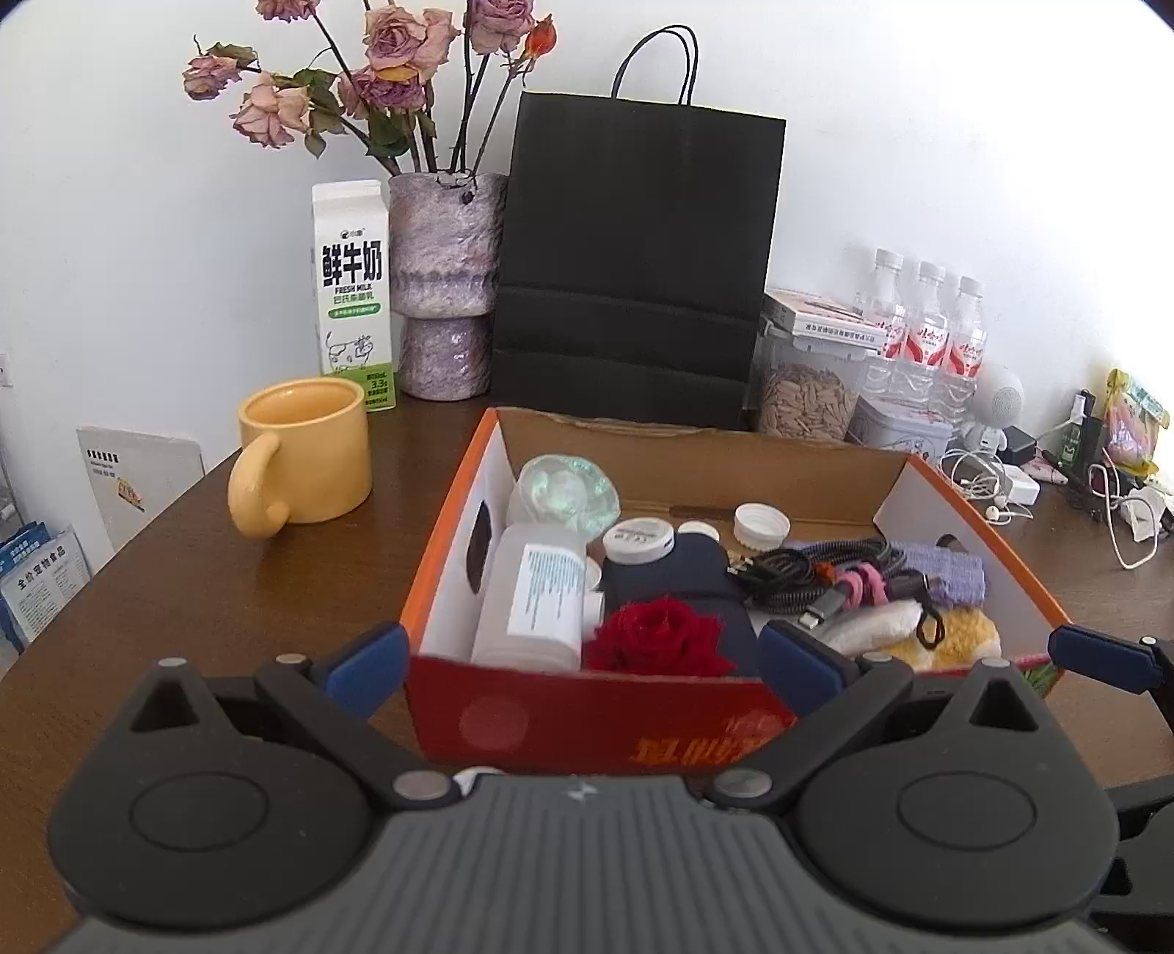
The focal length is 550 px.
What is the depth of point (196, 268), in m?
0.622
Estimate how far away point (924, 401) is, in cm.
56.1
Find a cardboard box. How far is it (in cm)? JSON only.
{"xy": [511, 720], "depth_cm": 18.7}
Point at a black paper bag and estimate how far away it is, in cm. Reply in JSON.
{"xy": [637, 210], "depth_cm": 46.1}
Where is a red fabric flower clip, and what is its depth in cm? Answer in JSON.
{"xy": [658, 637], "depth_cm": 20.7}
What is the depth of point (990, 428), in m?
0.565
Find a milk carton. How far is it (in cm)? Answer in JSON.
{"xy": [348, 210], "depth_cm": 43.2}
